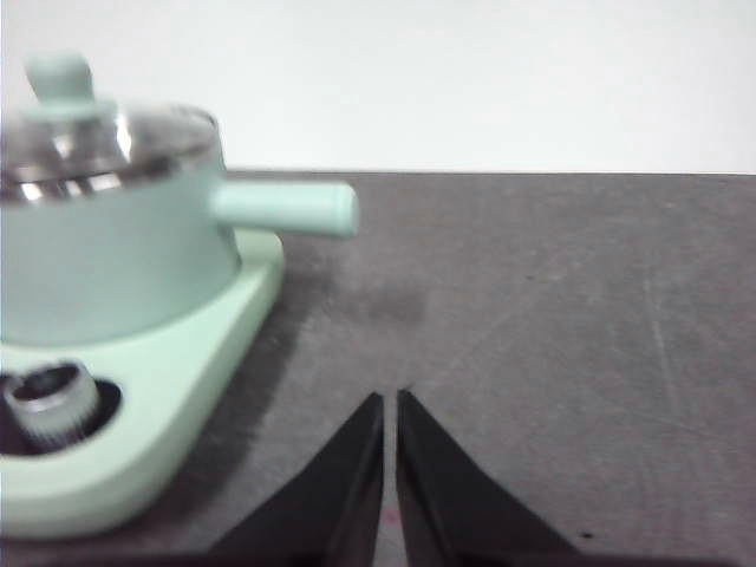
Prompt: Splitting the image down the middle, would the right piece hold less or more of the lid at (77, 144) than the left piece?
Response: less

Prompt: Would the right arm have the shorter reach to the lid at (77, 144), if arms stood at the photo's left and right edges?
Response: no

